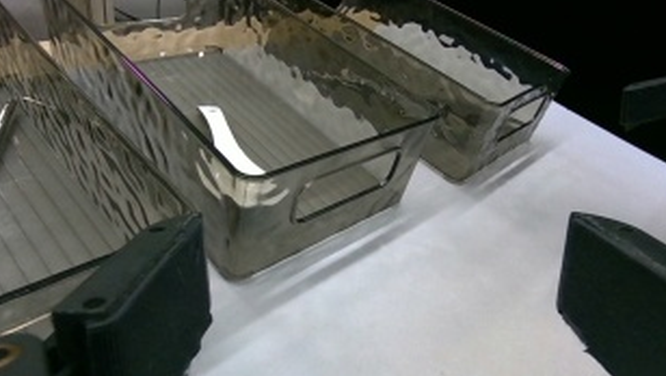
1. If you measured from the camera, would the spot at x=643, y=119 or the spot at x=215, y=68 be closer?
the spot at x=643, y=119
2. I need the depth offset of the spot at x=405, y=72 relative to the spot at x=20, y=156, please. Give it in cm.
roughly 8.4cm
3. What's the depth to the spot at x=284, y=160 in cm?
roughly 34.9cm
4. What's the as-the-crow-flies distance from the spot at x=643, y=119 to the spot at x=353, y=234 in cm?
roughly 19.5cm
